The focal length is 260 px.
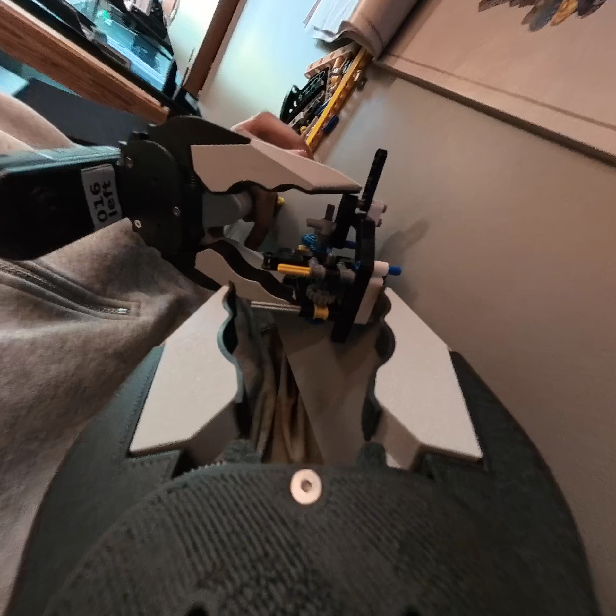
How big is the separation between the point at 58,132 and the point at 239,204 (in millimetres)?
221

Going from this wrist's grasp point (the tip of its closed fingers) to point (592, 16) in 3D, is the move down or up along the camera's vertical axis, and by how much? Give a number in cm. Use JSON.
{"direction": "up", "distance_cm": 10.8}

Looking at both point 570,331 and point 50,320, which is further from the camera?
point 50,320

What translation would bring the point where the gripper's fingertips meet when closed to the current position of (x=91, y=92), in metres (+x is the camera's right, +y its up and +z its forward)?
(-1.148, 1.128, 1.220)

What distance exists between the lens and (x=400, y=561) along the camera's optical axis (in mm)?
41

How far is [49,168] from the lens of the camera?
128 millimetres

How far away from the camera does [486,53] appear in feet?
0.450

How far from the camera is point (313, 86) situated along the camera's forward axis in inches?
9.65

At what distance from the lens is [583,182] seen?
102 millimetres

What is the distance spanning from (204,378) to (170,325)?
0.188 metres

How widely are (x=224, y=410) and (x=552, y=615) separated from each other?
67 mm

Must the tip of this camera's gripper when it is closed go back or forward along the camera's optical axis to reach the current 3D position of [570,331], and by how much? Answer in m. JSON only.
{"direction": "back", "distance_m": 0.057}

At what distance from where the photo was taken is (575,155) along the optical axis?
105 millimetres

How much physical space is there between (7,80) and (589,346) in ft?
21.498

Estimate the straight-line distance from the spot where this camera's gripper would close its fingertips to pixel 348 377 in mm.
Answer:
64

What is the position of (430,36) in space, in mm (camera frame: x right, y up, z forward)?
(78, 174, 165)

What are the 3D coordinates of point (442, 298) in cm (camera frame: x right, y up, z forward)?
(6.8, 0.5, 13.1)

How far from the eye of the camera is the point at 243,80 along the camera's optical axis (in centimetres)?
41.8

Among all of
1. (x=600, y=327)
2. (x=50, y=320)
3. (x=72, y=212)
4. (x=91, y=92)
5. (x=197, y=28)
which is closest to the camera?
(x=600, y=327)

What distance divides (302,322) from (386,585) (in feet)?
0.546

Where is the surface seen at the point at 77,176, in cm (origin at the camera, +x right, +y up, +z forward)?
(-12.9, 7.3, 14.4)

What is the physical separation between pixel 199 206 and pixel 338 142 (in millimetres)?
126

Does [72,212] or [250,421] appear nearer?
[72,212]

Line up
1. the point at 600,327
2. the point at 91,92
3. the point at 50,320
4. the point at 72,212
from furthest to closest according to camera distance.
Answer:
the point at 91,92
the point at 50,320
the point at 72,212
the point at 600,327

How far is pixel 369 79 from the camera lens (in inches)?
8.04

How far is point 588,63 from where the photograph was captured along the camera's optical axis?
106 mm

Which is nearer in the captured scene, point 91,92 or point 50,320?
point 50,320
